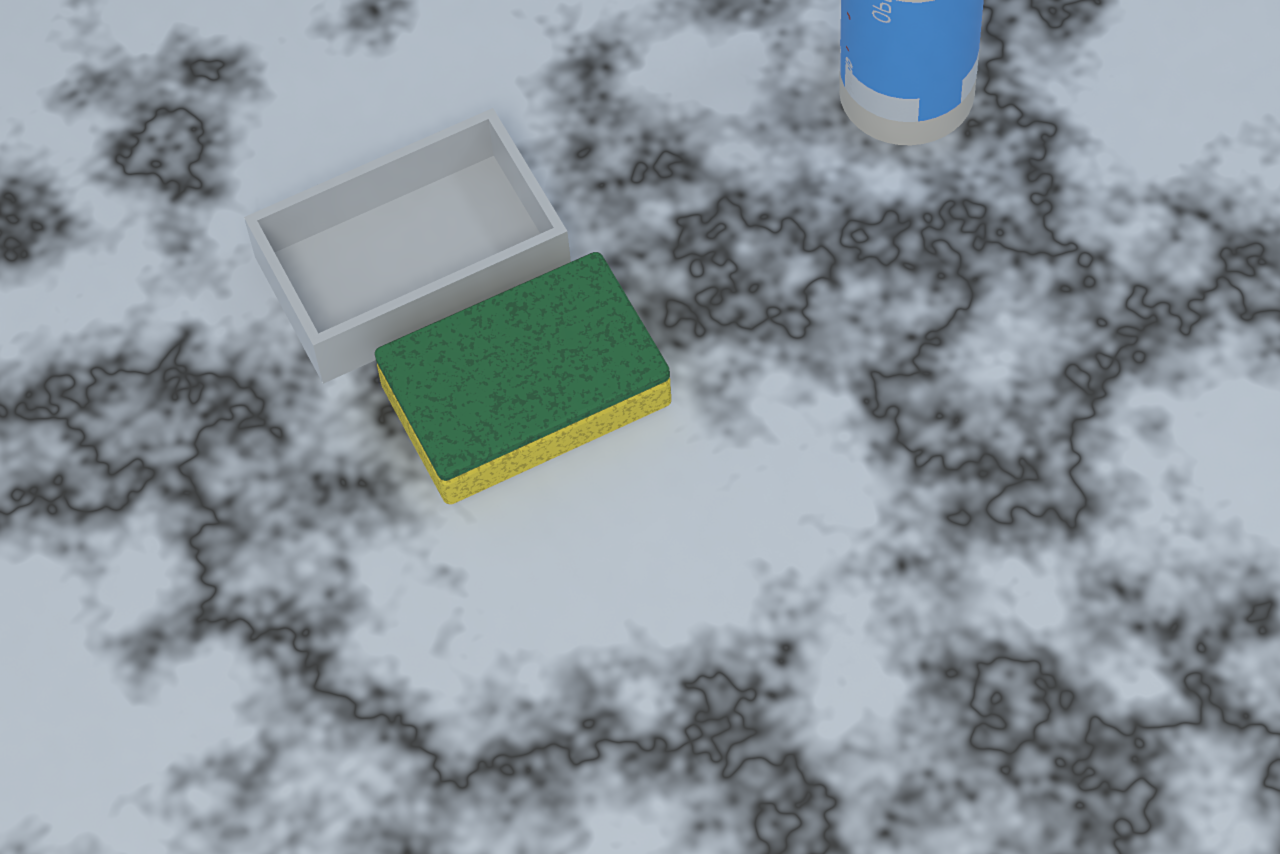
Range to the sponge located at (523,377) in m?
1.069 m from the camera.

How far would I have to move to get from the sponge located at (523,377) to the spot at (547,416) in a straight line in m?
I'd say 0.018 m.

Depth estimate for the tray located at (406,241), please. Use m.
Close to 1.124 m.

Distance of the tray located at (406,241) relative to the spot at (459,413) in m?
Around 0.091 m.

Quick one: depth of the spot at (547,416) in m?
Its depth is about 1.061 m.

Guess how far the spot at (1182,753) is from the lens. Use m.
Roughly 1.015 m from the viewpoint.

Any idea how far the spot at (1182,753) is from the spot at (499,416) in m?
Approximately 0.257 m.

